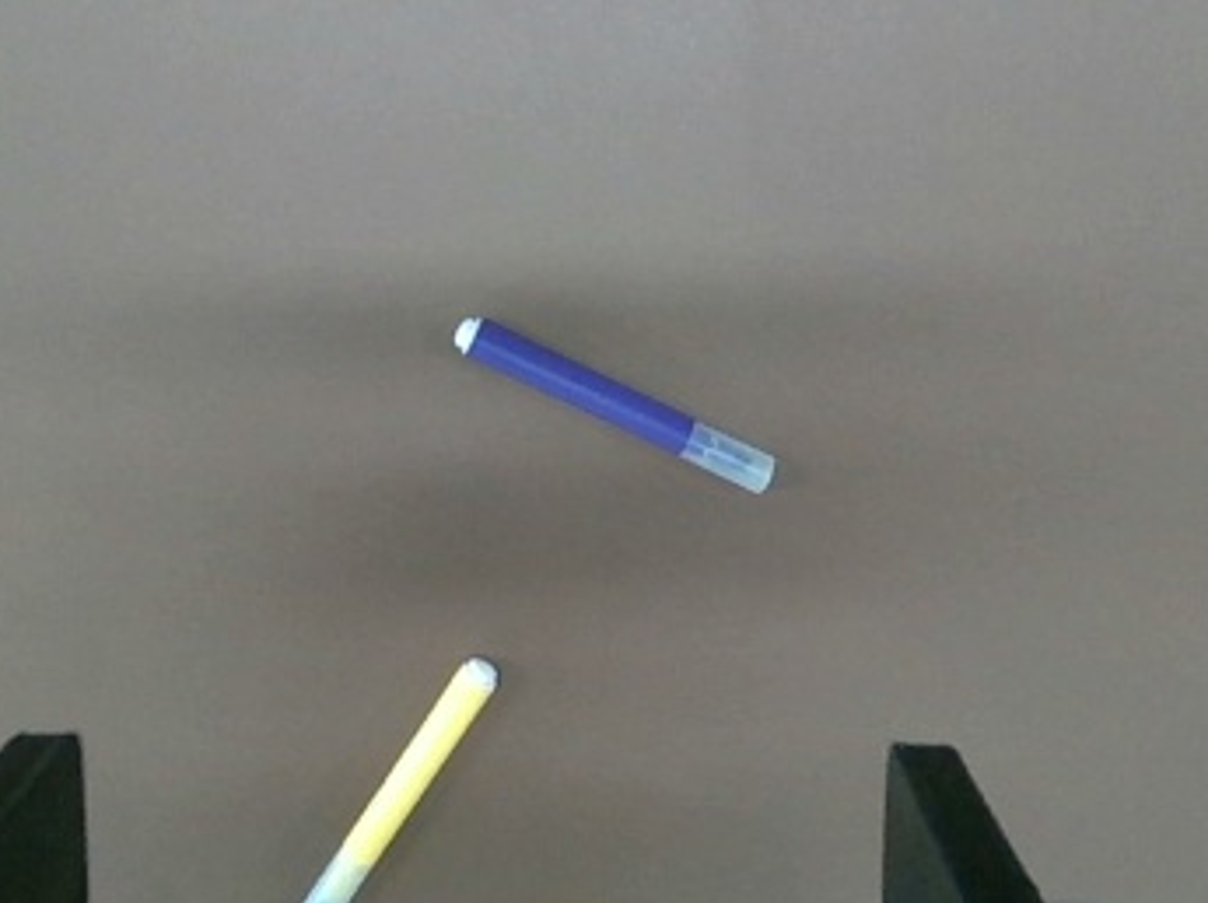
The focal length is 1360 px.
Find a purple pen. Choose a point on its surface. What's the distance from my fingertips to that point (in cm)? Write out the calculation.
Where the fingertips would meet: at (489, 773), depth ≈ 16.4 cm
Purple pen: at (481, 341), depth ≈ 51.8 cm
Ahead = object depth - fingertip depth = 51.8 - 16.4 = 35.4 cm
Right of the fingertips ≈ -2.5 cm
Down from the fingertips ≈ -3.1 cm
Straight-line distance = √(ahead² + right² + down²) = √(35.4² + (-2.5)² + (-3.1)²) = 35.6 cm
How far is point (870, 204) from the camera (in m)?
0.52
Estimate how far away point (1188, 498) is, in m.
0.53
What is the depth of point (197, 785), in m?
0.56
